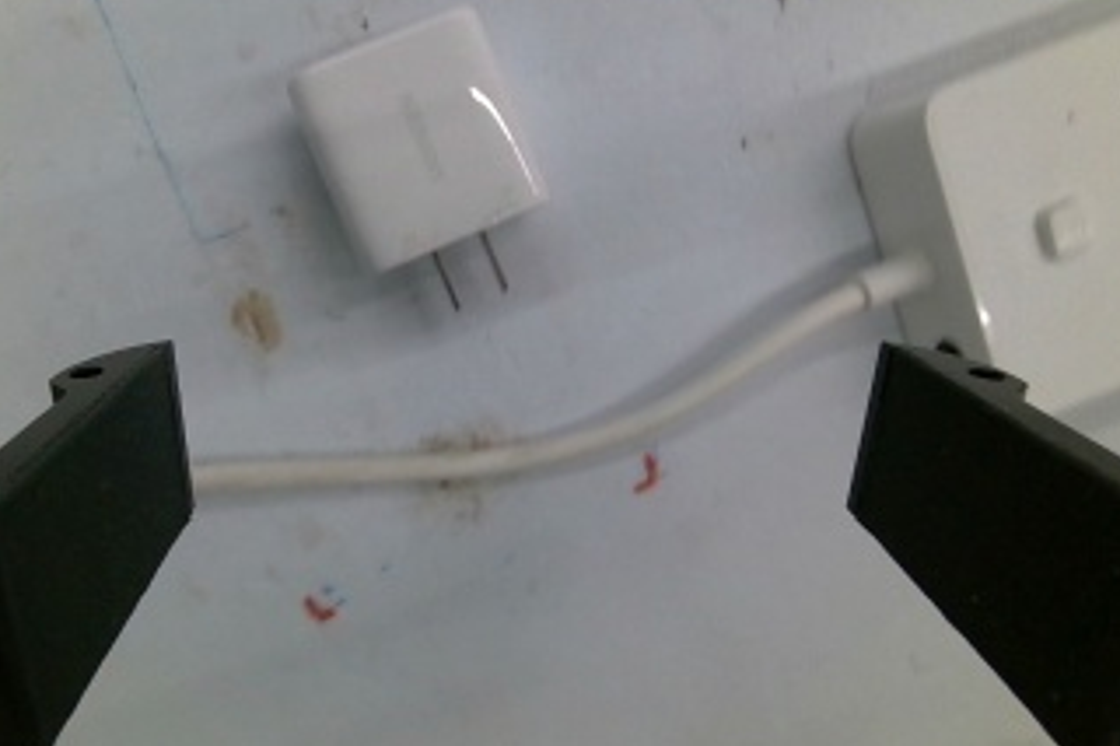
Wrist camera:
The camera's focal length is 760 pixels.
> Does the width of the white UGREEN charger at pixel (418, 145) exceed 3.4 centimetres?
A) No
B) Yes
B
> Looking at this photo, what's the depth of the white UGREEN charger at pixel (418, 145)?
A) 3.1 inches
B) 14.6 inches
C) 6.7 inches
C
